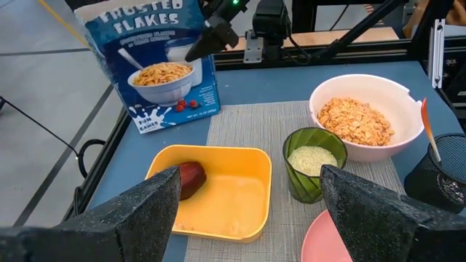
Of the white bowl at x=164, y=94 and the orange tray at x=223, y=213, the object located farther from the end-effector's fingertips is the white bowl.
Toward the blue cereal box at x=144, y=31, the white bowl at x=164, y=94 must move in the image in this vertical direction: up.
The translation of the orange tray at x=223, y=213 that puts it where the dark-red fruit at x=191, y=169 is, in camera coordinates, is 5.6 cm to the left, 7.5 cm up and 0.3 cm forward.
To reach the blue cereal box at x=144, y=31, the orange tray at x=223, y=213 would have to move horizontally in the image, toward the left.
